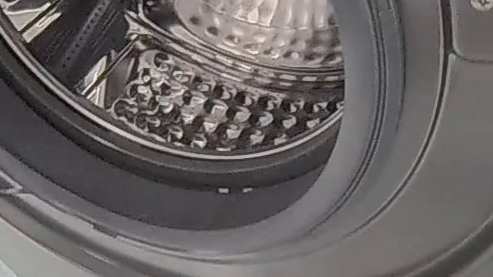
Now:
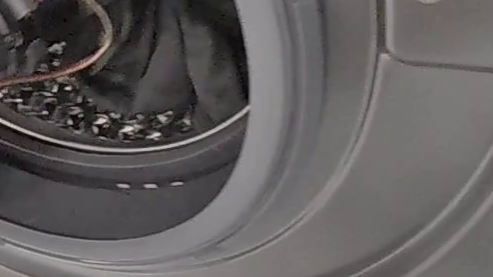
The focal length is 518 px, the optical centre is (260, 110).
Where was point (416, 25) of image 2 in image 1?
[475, 29]
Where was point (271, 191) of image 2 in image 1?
[360, 177]
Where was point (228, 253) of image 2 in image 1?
[319, 240]
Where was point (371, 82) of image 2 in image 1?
[441, 78]
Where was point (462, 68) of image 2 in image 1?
out of view
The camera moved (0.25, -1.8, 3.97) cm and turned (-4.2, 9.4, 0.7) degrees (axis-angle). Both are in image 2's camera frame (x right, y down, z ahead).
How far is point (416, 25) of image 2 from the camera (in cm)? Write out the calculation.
Same point in image 1: (475, 29)
Lens distortion: too large to triangulate
Depth by eye ~ 13.7 cm
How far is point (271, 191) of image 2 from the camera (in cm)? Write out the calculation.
Same point in image 1: (360, 177)
Lens distortion: small
Without the rotation = (360, 177) rotated by (4.2, -9.4, -0.7) degrees = (274, 137)
Disparity in y = 137 - 191 = -54 px
Pixels from centre = 137 - 110 = 27 px
Depth = (focal length * move down - pixels from centre * move ahead) / disparity = (518 * (-1.8) - 27 * 3.97) / (-54) = (-932.4 - 107.19) / (-54) = -1039.59 / (-54) = 19.3 cm
